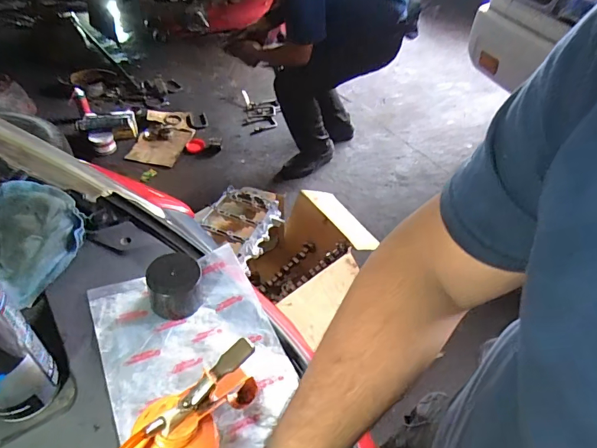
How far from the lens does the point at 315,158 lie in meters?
2.159

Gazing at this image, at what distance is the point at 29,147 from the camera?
0.624 metres

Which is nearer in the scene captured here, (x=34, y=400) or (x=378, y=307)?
(x=378, y=307)

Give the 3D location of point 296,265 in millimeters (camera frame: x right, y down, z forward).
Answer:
(-9, 153, 1508)

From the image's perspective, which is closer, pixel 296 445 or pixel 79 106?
pixel 296 445

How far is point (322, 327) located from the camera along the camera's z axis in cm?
122.1

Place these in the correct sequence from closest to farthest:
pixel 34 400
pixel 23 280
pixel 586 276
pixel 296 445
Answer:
1. pixel 586 276
2. pixel 296 445
3. pixel 34 400
4. pixel 23 280

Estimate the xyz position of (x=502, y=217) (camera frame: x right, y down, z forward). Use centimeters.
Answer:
(12.8, -0.4, 26.1)

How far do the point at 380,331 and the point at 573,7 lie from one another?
2.006 m

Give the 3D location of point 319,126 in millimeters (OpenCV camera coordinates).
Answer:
(100, -472, 1993)

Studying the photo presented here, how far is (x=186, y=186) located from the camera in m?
2.200

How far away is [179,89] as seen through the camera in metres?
2.684

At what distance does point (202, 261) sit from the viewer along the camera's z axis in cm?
54.3

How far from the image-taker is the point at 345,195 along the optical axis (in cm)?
203.8

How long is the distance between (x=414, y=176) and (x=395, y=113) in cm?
70.9

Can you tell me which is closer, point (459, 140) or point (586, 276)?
point (586, 276)

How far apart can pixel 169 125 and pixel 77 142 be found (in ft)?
1.642

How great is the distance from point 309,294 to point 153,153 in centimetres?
145.7

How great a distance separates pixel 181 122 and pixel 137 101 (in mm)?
461

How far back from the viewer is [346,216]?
1690 millimetres

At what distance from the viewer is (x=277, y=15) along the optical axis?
1764mm

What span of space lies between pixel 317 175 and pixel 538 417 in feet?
6.399

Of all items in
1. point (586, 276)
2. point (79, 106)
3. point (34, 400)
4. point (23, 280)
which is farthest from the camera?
point (79, 106)
